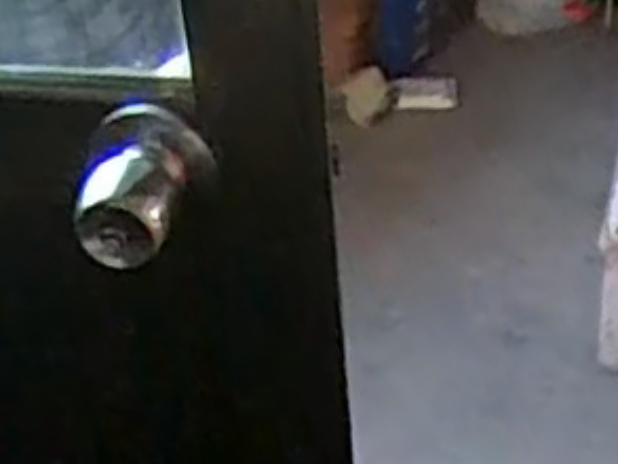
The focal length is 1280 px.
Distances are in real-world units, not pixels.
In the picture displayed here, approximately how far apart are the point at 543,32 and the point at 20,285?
7.161 feet

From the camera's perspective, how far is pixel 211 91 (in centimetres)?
71.9

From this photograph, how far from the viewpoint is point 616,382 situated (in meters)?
1.86

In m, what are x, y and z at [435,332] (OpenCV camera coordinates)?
(0.197, 0.156, 1.973)

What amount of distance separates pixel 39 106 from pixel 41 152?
3.1 cm

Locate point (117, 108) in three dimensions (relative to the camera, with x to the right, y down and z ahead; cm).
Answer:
(-10.5, -6.7, 70.9)

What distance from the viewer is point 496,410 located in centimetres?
184.3

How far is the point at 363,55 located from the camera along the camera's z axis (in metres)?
2.45

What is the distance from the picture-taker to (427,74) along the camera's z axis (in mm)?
2620

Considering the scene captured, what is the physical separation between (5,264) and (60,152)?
0.390 feet

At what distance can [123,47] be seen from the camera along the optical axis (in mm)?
707

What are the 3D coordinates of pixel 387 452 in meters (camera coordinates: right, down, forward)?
(0.108, 0.304, 1.745)

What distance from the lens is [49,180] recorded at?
0.76 m

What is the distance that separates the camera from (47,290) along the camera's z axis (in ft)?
2.78

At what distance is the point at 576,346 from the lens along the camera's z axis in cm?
192.3
